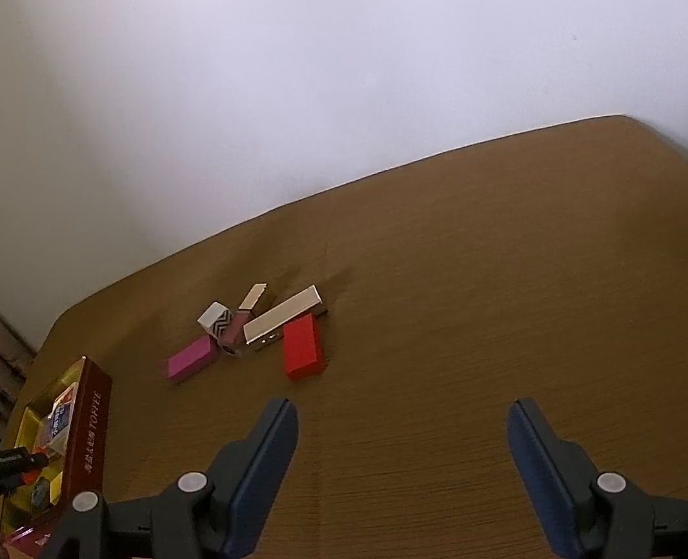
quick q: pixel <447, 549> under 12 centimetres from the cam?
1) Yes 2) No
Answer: 2
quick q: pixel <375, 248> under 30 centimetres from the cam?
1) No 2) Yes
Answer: 1
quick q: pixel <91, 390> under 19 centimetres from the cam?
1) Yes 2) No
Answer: 2
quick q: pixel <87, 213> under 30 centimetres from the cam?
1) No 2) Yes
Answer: 1
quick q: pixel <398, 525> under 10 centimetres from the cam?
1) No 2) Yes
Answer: 1
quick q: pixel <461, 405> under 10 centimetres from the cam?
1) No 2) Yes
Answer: 1
